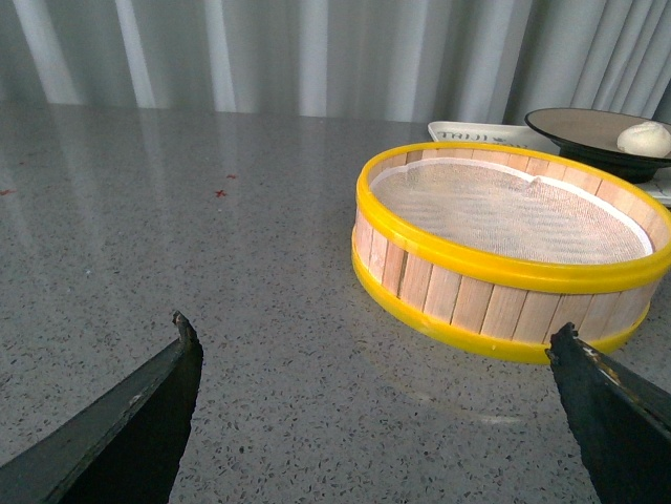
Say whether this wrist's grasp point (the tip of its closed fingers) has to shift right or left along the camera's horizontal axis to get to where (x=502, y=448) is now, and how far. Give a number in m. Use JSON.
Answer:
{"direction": "right", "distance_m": 0.072}

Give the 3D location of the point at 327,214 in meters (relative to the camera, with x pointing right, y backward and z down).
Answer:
(-0.007, -0.407, -0.042)

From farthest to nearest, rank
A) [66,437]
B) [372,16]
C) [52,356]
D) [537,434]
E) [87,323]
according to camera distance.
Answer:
[372,16]
[87,323]
[52,356]
[537,434]
[66,437]

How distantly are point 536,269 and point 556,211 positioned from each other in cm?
17.7

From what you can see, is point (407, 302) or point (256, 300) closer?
point (407, 302)

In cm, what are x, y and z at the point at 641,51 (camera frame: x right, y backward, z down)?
(47.3, -64.1, -31.8)

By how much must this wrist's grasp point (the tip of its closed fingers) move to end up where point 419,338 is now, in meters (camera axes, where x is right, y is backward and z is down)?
(0.044, -0.161, 0.029)

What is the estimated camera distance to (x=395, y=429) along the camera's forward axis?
0.206 metres

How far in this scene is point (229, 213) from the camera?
0.401 metres

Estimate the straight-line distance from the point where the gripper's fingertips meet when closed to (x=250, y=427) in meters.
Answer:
0.129

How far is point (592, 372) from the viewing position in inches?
3.30

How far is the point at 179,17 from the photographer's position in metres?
0.672

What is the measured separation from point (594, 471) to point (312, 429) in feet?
0.461

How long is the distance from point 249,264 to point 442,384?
171 mm

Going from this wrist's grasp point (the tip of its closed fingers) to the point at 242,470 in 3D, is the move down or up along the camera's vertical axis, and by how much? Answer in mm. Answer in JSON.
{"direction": "down", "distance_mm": 73}

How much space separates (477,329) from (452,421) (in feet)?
0.192

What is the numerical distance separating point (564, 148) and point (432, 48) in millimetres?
296

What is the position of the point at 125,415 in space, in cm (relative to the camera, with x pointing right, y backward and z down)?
(-3.5, -7.0, 2.6)

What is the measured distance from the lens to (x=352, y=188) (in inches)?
18.33

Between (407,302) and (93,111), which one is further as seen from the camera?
(93,111)

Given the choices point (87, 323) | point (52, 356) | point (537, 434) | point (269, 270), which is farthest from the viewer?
point (269, 270)

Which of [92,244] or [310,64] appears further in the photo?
[310,64]

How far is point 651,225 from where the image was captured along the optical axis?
0.297 metres

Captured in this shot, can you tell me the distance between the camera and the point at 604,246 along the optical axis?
0.316 meters

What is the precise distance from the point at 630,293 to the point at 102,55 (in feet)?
2.728

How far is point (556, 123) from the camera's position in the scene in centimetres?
55.9

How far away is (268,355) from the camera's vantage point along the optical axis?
245mm
